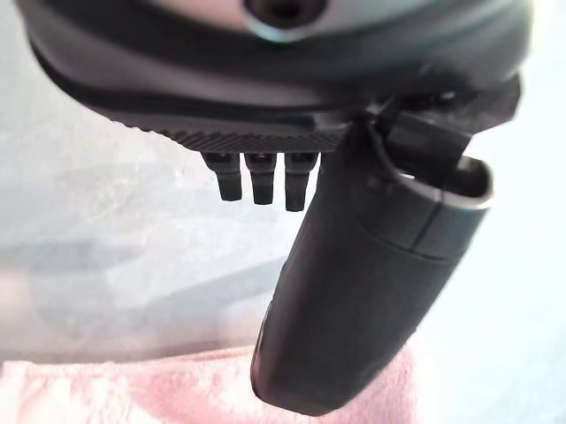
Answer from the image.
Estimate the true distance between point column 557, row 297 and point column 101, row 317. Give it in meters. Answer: Approximately 0.403 m.
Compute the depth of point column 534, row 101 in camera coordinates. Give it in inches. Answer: Approximately 9.5 in.
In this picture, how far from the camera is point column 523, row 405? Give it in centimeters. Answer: Approximately 23.8 cm.
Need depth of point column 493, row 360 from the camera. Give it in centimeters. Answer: Approximately 23.6 cm.
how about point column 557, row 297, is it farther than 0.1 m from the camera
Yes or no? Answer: Yes.
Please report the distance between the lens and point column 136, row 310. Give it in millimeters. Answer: Approximately 215 mm.
